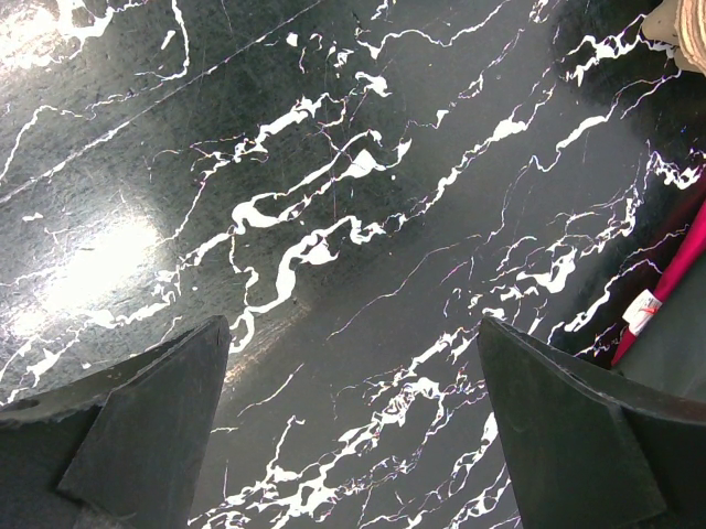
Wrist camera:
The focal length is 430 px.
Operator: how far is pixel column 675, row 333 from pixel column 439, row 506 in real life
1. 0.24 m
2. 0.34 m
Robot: 1
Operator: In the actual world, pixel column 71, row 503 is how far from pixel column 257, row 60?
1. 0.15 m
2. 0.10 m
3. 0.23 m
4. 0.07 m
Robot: 3
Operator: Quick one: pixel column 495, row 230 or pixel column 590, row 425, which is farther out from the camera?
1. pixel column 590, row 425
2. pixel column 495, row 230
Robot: 2
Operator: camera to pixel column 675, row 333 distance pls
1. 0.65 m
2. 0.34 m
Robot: 2
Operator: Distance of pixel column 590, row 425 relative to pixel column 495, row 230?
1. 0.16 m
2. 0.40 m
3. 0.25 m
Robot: 3
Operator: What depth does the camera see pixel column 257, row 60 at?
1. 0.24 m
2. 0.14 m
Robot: 1
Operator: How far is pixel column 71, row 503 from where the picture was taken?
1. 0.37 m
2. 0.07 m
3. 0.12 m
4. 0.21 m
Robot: 2
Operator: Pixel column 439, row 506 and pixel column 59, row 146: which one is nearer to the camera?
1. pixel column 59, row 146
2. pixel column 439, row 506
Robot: 1
